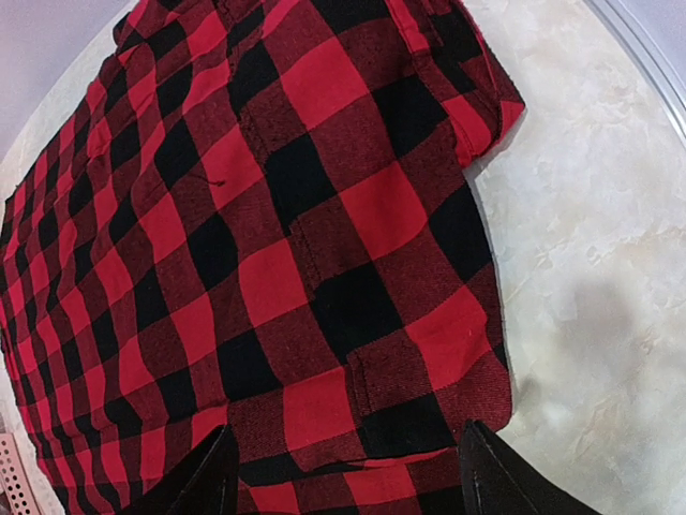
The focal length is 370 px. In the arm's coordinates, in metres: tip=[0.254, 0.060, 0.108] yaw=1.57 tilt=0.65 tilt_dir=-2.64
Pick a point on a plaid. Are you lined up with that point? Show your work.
Plaid: pixel (243, 241)
Going straight down, the gripper lands at: (404, 384)
Gap right in the picture ≈ -0.094 m
Gap up in the picture ≈ 0.076 m
Picture right, in the arm's axes = (cos(yaw), sin(yaw)) = (cos(1.57), sin(1.57)) = (0.001, 1.000)
Picture up, in the arm's axes = (-sin(yaw), cos(yaw)) = (-1.000, 0.001)
Move = gap right × picture right + gap up × picture up = -0.094 × (0.001, 1.000) + 0.076 × (-1.000, 0.001) = (-0.076, -0.094) m
Target = tip + move = (0.254, 0.060) + (-0.076, -0.094) = (0.178, -0.034) m
Length of the move = √((-0.076)² + (-0.094)²) = 0.121 m
Lined up (within 0.02 m)? 0.121 ≥ 0.02, so no
